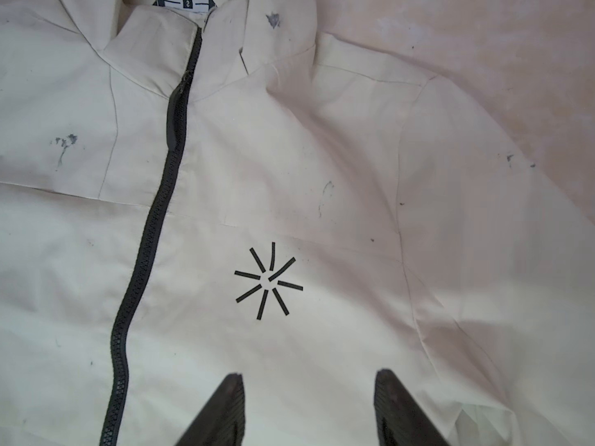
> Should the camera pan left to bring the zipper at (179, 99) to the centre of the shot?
yes
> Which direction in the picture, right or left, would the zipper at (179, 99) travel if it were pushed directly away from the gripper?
left
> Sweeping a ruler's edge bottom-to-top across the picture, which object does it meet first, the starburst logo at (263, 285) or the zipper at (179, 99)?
the starburst logo
